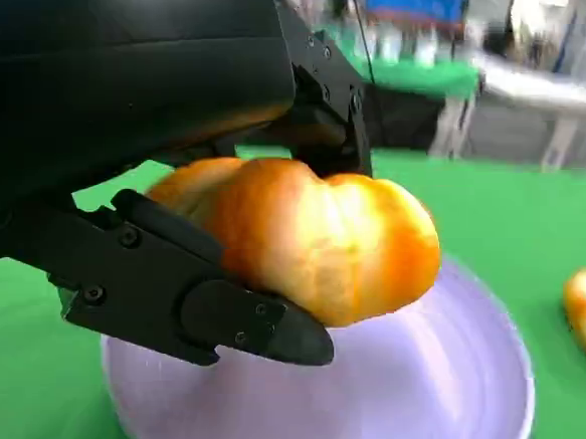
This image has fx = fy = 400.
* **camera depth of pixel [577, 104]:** 40 inches
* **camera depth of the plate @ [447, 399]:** 7 inches
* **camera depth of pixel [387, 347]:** 8 inches
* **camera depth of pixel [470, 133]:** 41 inches
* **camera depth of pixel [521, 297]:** 10 inches
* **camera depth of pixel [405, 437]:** 6 inches
